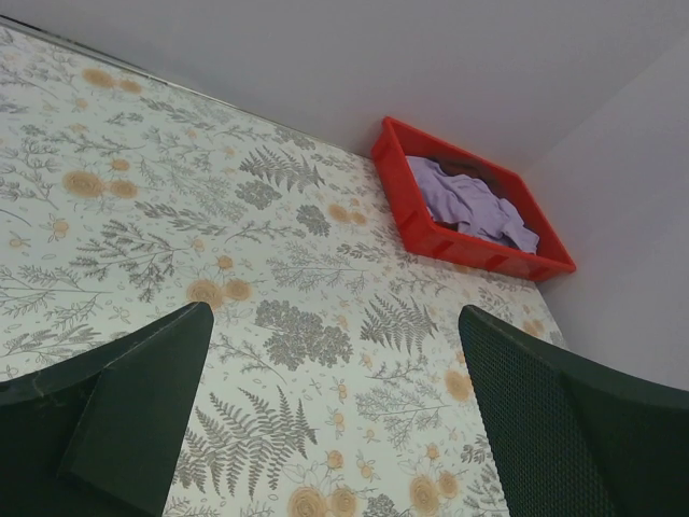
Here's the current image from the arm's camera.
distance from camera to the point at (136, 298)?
41.8 cm
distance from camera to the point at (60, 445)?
7.0 cm
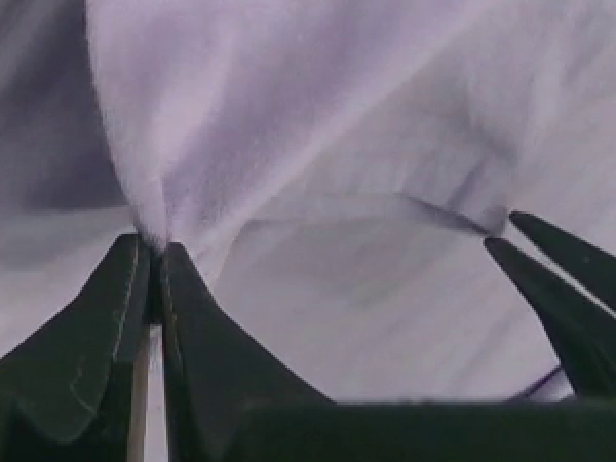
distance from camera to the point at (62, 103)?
17.1 cm
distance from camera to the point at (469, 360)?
42.5 cm
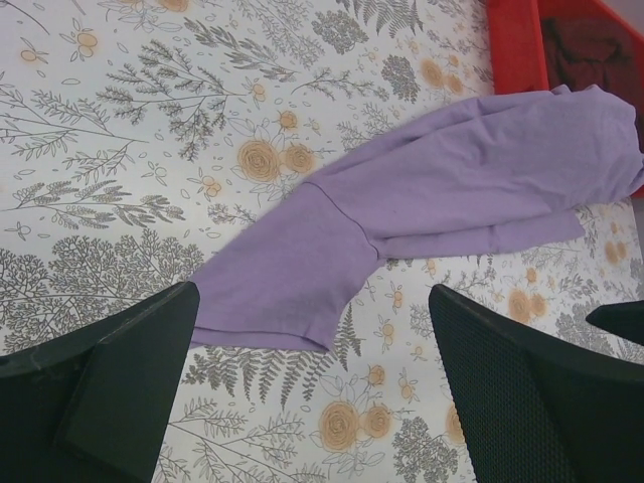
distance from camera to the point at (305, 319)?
33.5 cm
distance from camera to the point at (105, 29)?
30.4 cm
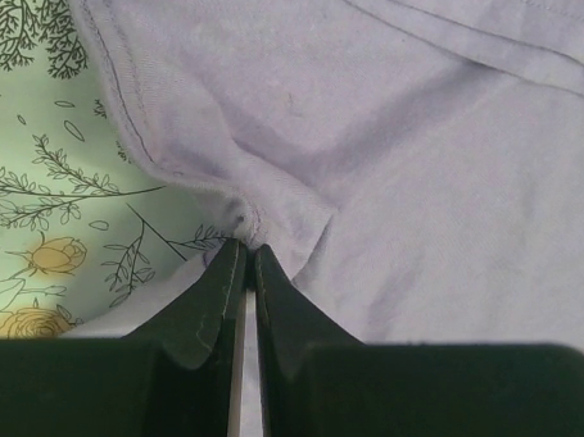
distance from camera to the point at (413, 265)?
25.3 cm
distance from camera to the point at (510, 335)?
31.7 cm
